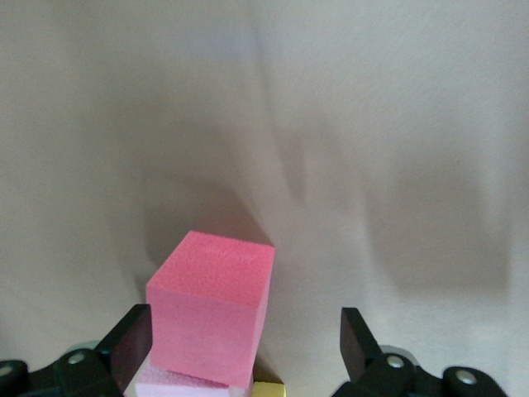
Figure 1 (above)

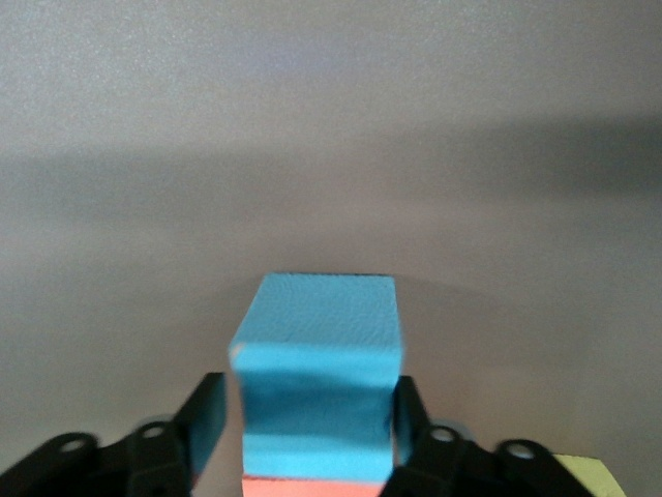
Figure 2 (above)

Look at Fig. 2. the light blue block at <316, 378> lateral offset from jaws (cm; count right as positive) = 0.4
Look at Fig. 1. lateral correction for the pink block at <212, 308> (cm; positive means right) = -1.7
